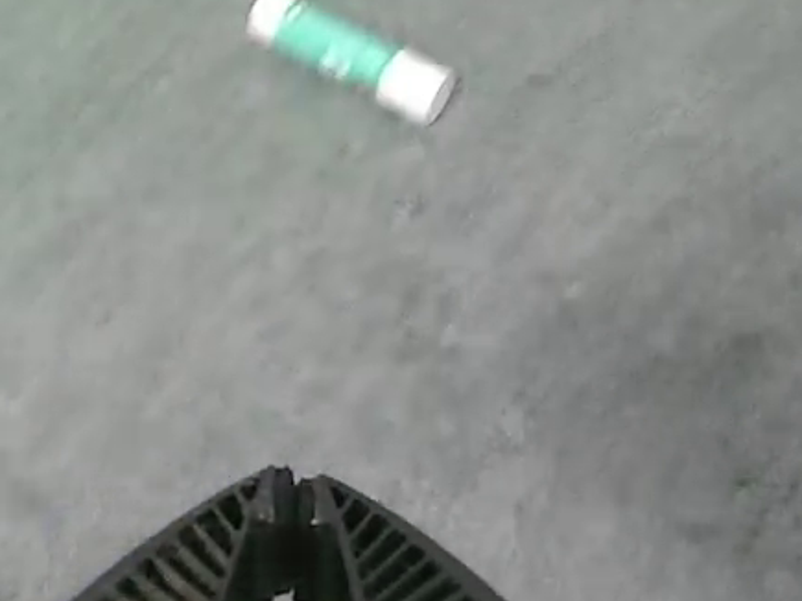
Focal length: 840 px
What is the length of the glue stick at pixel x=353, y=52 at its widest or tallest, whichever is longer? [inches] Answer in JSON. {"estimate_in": 3.5}
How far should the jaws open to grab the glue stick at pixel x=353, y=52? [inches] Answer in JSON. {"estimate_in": 0.9}
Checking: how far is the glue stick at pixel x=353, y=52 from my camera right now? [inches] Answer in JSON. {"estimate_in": 12.7}
